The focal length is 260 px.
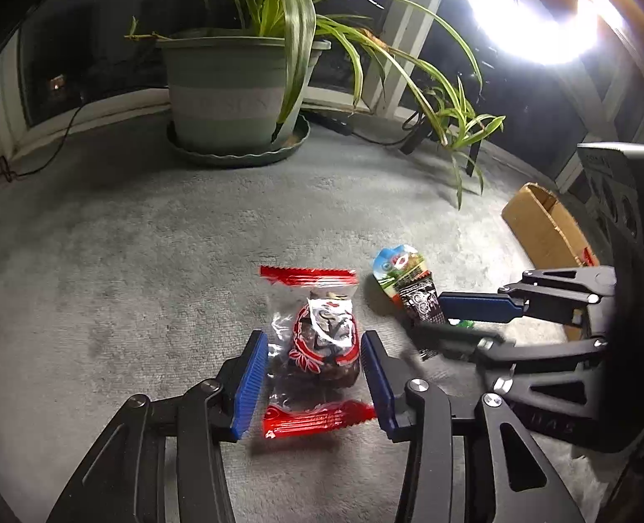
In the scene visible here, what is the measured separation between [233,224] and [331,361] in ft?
0.376

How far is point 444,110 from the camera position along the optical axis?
0.220 m

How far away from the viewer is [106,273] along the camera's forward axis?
0.121 meters

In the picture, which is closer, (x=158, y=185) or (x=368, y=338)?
(x=368, y=338)

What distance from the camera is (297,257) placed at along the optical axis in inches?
6.49

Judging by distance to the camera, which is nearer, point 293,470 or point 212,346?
point 293,470

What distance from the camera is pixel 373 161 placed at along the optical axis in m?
0.269

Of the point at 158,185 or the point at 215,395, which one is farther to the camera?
the point at 158,185

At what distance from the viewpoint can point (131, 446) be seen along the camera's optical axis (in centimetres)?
4.1

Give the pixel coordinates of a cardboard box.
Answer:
[544,228]

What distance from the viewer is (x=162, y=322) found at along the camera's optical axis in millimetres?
117

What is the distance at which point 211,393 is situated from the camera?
0.069 meters

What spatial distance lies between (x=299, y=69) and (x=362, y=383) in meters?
0.153

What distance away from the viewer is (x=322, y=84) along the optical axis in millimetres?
343

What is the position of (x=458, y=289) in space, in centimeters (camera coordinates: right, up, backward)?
(11.1, -2.2, -18.6)

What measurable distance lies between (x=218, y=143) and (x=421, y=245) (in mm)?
192

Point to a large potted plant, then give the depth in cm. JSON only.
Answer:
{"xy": [237, 86], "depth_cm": 14.8}

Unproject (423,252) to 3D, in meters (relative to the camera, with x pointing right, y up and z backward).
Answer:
(0.083, 0.007, -0.199)

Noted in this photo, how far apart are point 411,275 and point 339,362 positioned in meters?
0.081
